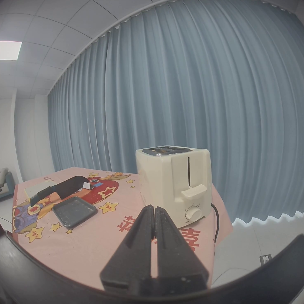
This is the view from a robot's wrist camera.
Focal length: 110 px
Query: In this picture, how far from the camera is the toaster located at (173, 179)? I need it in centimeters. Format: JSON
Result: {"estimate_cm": 17.3}
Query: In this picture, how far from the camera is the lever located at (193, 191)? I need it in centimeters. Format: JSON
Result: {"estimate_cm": 17.2}
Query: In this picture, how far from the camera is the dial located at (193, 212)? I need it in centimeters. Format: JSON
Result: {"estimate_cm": 17.2}
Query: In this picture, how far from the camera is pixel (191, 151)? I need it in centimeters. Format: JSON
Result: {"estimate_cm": 19.5}
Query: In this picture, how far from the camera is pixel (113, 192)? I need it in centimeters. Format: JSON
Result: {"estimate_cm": 38.7}
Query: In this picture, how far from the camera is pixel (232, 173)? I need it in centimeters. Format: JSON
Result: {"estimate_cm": 78.7}
